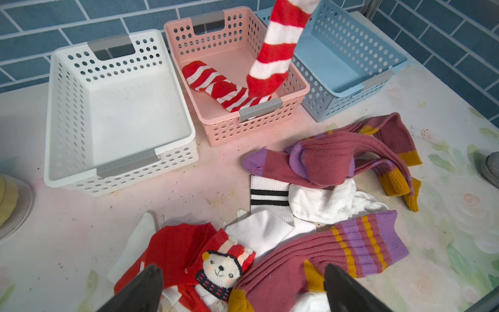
Euclidean distance, fingertips → the red snowman sock at [219, 267] in centimeters? Roughly is fine. Don't use digits.
=> seventeen centimetres
